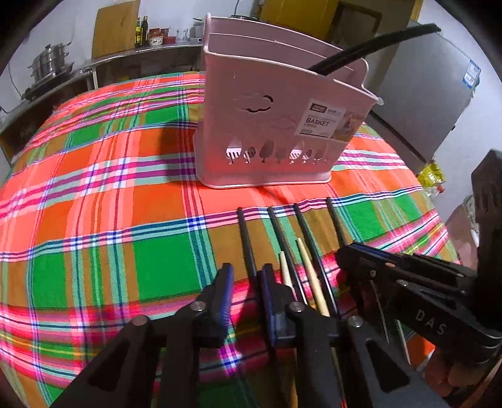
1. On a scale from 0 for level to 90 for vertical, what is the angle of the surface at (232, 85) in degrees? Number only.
88
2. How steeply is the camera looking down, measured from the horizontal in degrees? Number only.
53
